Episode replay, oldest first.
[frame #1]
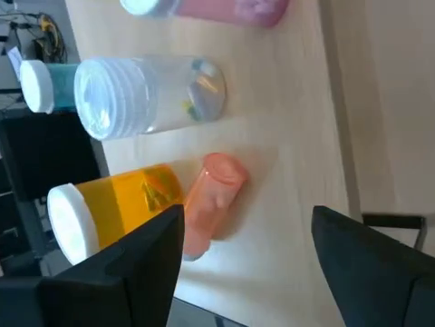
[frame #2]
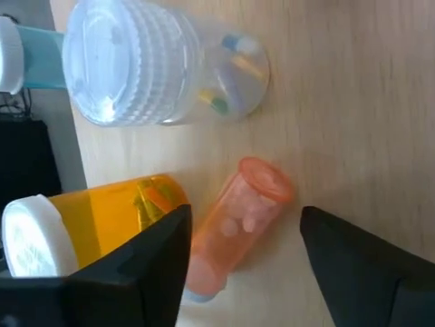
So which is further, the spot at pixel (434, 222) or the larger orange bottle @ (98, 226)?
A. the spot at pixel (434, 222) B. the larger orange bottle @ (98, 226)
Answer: B
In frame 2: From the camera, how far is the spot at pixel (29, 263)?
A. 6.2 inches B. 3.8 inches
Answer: B
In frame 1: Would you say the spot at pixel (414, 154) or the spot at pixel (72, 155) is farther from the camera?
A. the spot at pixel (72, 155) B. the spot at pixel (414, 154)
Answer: A
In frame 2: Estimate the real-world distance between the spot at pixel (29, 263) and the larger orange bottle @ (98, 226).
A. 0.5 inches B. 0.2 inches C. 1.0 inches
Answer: C
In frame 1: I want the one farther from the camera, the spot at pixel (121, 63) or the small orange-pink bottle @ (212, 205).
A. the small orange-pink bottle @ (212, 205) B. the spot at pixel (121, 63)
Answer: A
